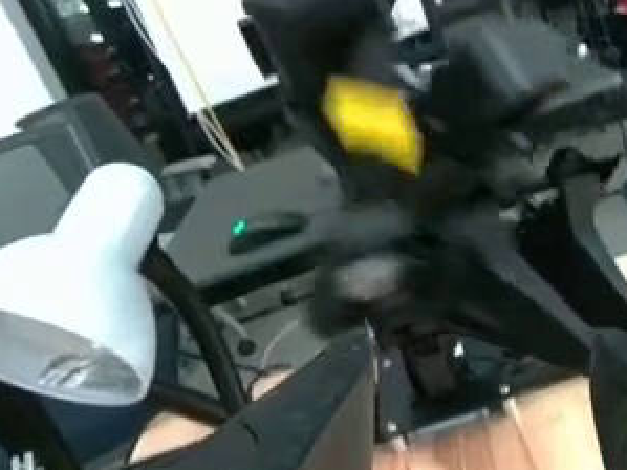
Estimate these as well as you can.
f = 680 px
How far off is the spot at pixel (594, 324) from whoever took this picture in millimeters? 286mm
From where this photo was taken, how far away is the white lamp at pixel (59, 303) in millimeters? 397mm
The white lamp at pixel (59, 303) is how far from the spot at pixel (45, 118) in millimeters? 2238mm
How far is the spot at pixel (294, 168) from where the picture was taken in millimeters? 1383mm
